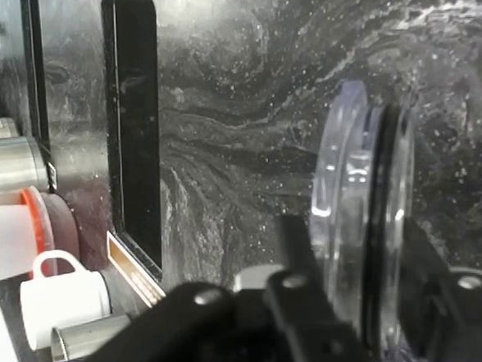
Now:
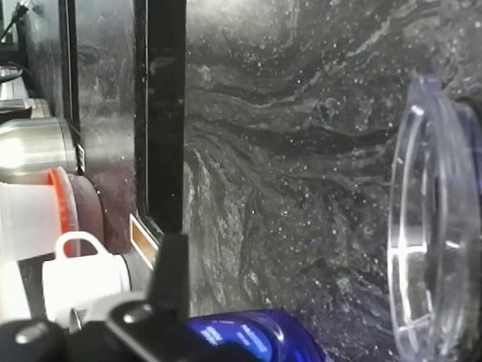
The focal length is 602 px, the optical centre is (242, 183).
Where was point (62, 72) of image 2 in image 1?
[29, 91]
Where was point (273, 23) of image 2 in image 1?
[244, 49]
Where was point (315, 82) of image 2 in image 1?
[287, 105]
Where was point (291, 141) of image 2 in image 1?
[266, 160]
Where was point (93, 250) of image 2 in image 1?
[71, 268]
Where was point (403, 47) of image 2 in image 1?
[368, 75]
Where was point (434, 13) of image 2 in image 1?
[395, 45]
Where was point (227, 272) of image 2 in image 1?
hidden
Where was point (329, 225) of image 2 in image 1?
hidden
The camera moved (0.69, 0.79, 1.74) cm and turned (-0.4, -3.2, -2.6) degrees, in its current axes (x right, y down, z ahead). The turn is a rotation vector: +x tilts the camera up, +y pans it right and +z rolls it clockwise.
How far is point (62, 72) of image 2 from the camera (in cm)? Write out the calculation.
Match in image 1: (29, 91)
Lens distortion: small
Without the rotation = (29, 91) rotated by (0.4, 3.2, 2.6) degrees = (70, 80)
Disparity in x = 70 - 62 = 8 px, too small to triangulate
Depth ≈ 98.2 cm
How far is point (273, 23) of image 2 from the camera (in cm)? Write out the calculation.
Match in image 1: (244, 49)
Lens distortion: small
Without the rotation = (244, 49) rotated by (0.4, 3.2, 2.6) degrees = (284, 45)
Disparity in y = 45 - 23 = 22 px
Pixels from centre = 45 - 183 = -138 px
Depth = (focal length × move down - pixels from centre × move ahead) / disparity = (602 × 0.79 - (-138) × 1.74) / 22 = (475.58 - (-240.12)) / 22 = 715.7 / 22 = 32.5 cm
